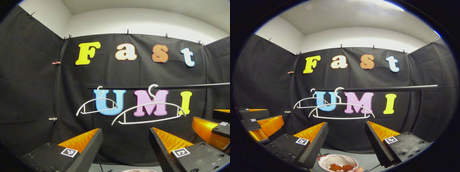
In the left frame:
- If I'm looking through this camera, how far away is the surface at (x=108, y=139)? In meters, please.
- 0.930 meters
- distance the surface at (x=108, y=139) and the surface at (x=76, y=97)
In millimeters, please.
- 631 millimeters
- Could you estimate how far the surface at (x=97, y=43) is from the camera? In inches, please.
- 40.0 inches
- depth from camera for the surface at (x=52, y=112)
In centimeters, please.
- 93.8 centimeters
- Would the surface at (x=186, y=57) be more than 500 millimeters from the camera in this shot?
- yes
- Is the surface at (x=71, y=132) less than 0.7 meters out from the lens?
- no
